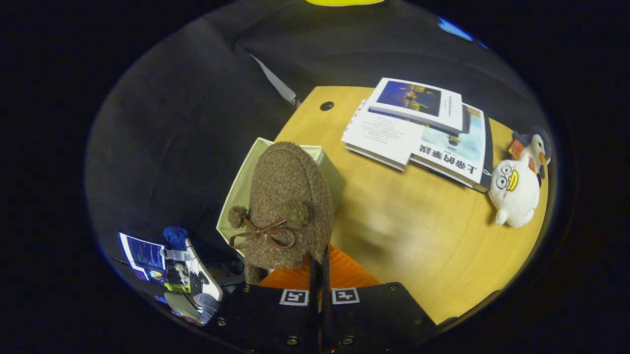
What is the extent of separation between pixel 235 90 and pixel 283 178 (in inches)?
34.10

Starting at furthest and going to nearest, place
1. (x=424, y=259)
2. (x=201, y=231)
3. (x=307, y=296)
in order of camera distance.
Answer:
1. (x=201, y=231)
2. (x=424, y=259)
3. (x=307, y=296)

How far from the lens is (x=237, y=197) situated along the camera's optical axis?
362 millimetres

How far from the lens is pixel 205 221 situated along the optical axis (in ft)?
2.75

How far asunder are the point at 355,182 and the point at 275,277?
33.9cm

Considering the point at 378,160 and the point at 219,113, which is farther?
the point at 219,113

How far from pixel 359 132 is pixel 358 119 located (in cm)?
5.4

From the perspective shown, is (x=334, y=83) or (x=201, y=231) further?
(x=201, y=231)

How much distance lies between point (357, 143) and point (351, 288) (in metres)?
0.34

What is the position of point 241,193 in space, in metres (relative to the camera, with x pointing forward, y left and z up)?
(0.367, 0.194, -0.029)

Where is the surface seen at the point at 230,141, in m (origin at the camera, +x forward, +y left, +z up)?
(0.777, 0.504, 0.267)

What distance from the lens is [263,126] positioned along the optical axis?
0.88 m

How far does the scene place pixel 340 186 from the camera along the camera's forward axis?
37.8 cm

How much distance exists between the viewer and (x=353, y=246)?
343mm

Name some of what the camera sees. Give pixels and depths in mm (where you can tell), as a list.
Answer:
- toy duck [517, 191]
- pale box [236, 191]: 355 mm
- books [418, 128]: 295 mm
- table [418, 246]: 280 mm

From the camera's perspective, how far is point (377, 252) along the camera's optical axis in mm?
315

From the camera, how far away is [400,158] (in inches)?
11.64

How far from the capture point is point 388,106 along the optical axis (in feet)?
1.04
